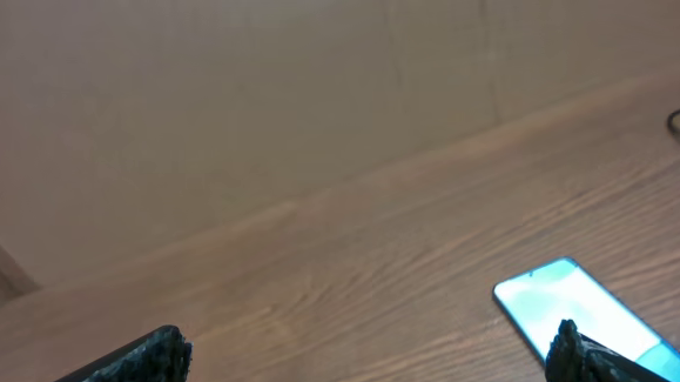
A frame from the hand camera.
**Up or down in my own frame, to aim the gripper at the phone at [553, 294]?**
It's down.

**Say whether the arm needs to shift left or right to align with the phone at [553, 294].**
My answer: right.

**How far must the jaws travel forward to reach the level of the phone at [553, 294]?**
Close to 17.6 centimeters.

